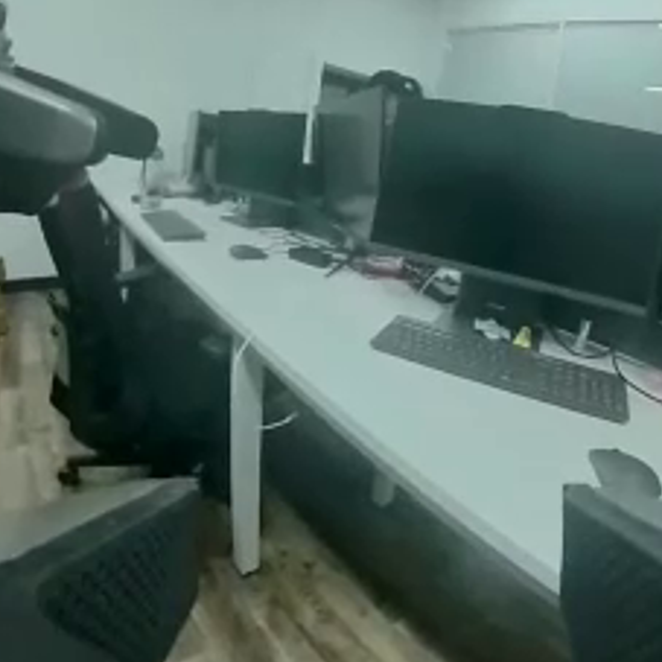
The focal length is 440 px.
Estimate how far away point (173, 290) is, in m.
1.131
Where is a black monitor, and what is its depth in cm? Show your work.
Location: (526, 199)
Endpoints: (506, 284), (542, 113)
Size in the image = √((542 - 506)² + (284 - 113)²) = 175 px
Real size ≈ 32.8 cm
Distance = focal length · real size / size in the image = 440 · 32.8 / 175 = 82.5 cm
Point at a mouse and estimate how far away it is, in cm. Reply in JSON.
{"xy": [622, 473], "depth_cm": 45.2}
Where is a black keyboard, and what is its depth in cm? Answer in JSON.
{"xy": [584, 389], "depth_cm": 64.5}
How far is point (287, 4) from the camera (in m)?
3.064
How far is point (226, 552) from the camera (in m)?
1.070
